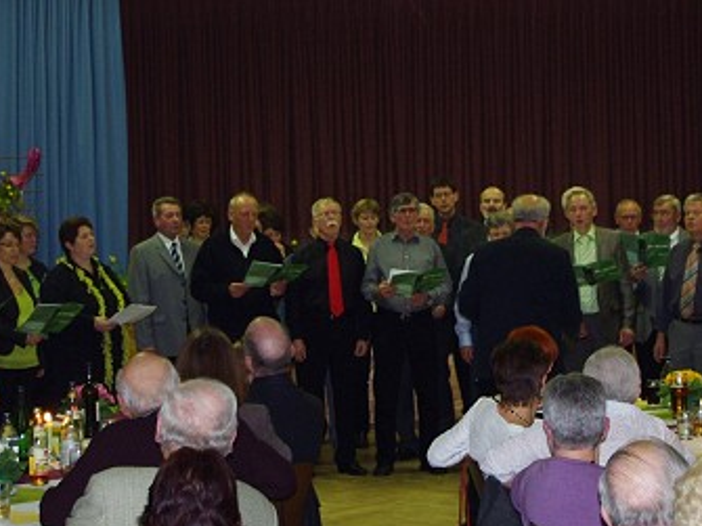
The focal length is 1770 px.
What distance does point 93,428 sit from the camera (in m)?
7.29

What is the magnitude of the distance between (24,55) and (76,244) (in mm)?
3358

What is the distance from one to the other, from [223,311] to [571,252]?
87.0 inches

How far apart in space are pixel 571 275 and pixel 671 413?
2341 mm

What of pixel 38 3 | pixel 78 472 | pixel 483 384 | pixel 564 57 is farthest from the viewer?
pixel 564 57

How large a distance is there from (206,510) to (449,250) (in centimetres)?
795

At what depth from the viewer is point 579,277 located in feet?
36.0

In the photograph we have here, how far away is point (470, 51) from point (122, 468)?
49.9 ft

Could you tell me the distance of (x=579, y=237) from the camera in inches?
442

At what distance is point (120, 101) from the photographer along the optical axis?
1342 centimetres

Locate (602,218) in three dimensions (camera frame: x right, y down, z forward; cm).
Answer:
(280, -49, 1967)

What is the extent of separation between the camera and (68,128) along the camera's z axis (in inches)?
524

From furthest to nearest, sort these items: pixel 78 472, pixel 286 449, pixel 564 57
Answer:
pixel 564 57
pixel 286 449
pixel 78 472

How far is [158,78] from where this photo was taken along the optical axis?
1943 cm

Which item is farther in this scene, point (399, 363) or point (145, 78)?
point (145, 78)

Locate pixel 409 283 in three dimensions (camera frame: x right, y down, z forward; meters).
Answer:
(0.35, 0.12, 10.62)

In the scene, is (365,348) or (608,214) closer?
(365,348)

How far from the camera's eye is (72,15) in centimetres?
1327

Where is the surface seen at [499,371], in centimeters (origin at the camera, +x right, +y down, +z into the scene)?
(51, 37, 612)

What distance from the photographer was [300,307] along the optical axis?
36.4ft

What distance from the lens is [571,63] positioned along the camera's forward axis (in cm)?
1933

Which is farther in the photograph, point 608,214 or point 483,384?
point 608,214

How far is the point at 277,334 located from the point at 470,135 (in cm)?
1255
